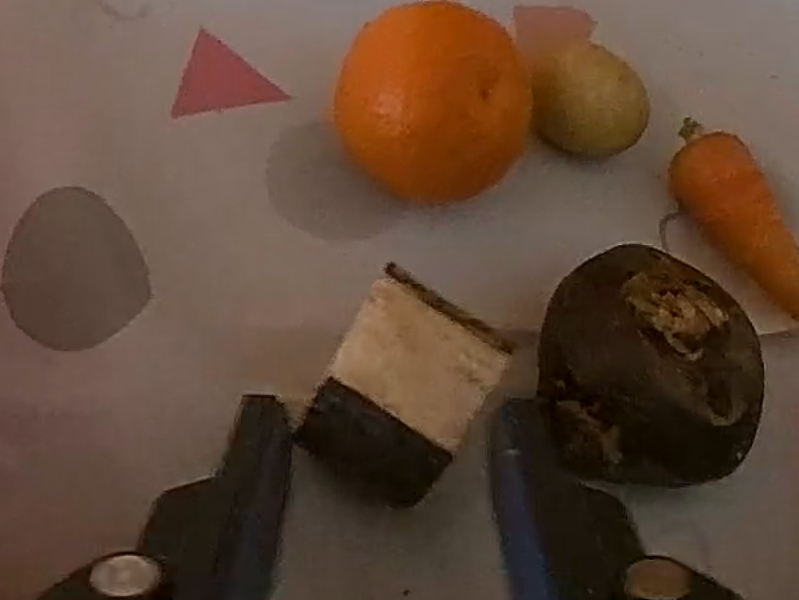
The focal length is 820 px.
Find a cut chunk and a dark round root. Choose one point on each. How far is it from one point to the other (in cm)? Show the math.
Cut chunk: pixel (408, 401), depth ~ 11.7 cm
Dark round root: pixel (653, 367), depth ~ 13.4 cm
Gap across the image ~ 4.2 cm
Depth gap = 13.4 - 11.7 = 1.7 cm
Straight-line distance = sqrt(gap across the image**2 + depth gap**2) = sqrt(4.2**2 + 1.7**2) = 4.5 cm
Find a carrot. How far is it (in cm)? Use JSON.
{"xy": [747, 227], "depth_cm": 17.3}
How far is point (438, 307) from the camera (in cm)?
12.7
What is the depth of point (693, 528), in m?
0.141
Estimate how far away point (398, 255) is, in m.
0.165
